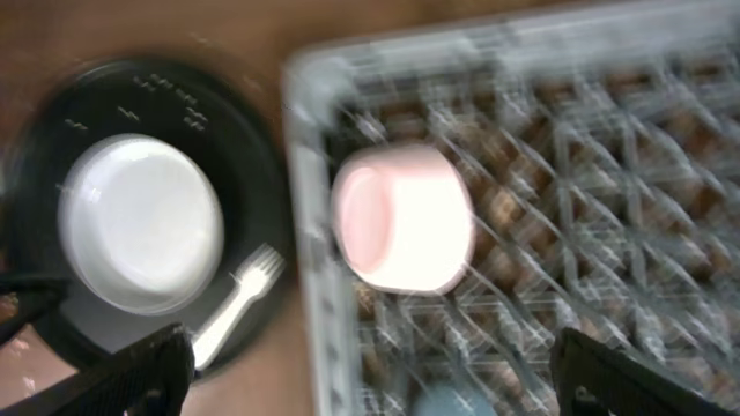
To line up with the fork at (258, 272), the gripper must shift left.
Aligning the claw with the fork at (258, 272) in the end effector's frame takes 4.5 inches to the left and 6.0 inches down.
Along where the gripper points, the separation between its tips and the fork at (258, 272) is 10.1 inches.
